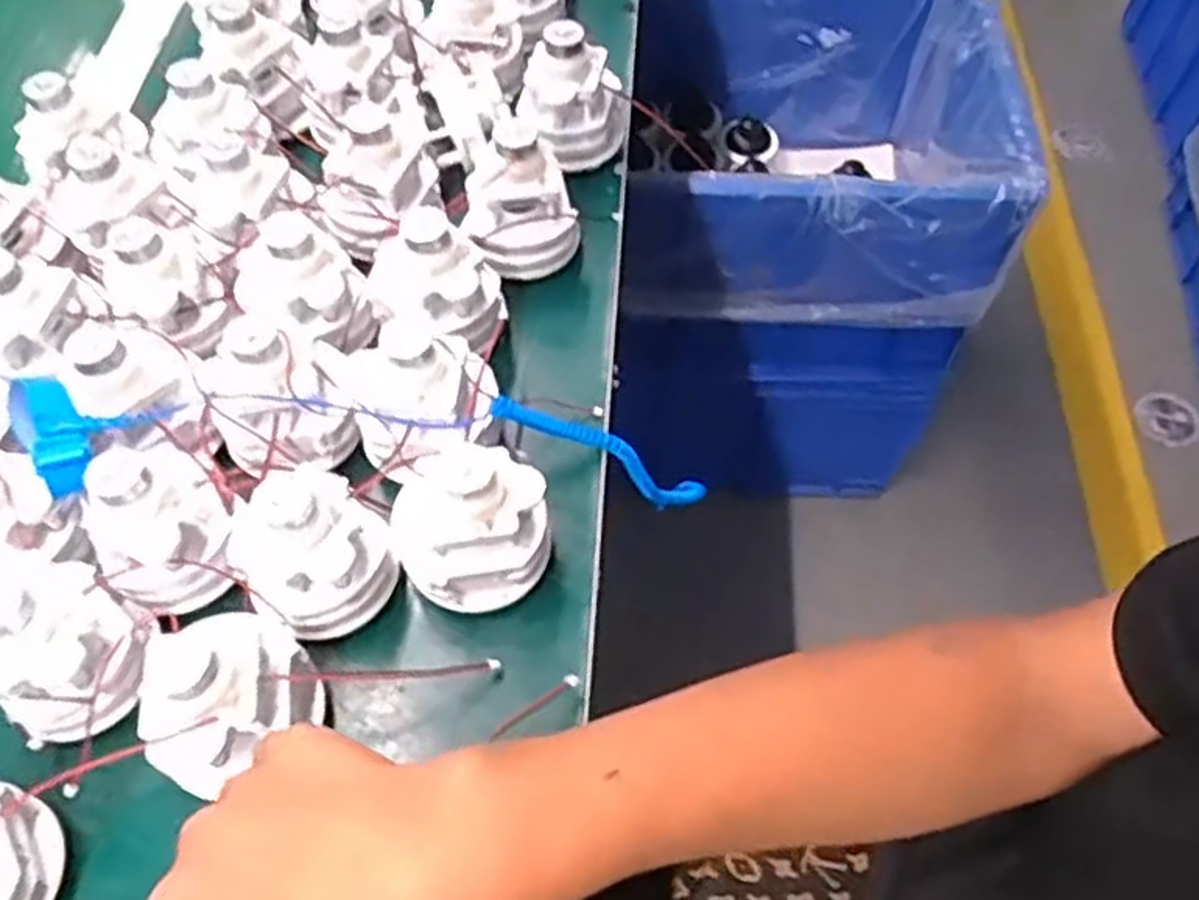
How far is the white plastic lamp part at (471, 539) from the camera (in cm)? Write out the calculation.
Edges: (468, 442), (468, 614)
Actual size ≈ 8.0 cm
Size in pixels = 614 − 442 = 172 px
Focal length ≈ 950 px
Distance = focal length × actual size / size in pixels = 950 × 8.0 / 172 = 44.2 cm
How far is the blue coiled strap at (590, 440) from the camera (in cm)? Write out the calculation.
Edges: (497, 396), (694, 504)
Actual size ≈ 12.7 cm
Size in pixels = √((694 − 497)² + (504 − 396)²) = 225 px
Distance = focal length × actual size / size in pixels = 950 × 12.7 / 225 = 53.6 cm
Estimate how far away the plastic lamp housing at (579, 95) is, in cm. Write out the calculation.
Edges: (571, 19), (571, 172)
Actual size ≈ 9.5 cm
Size in pixels = 172 − 19 = 153 px
Distance = focal length × actual size / size in pixels = 950 × 9.5 / 153 = 59.0 cm
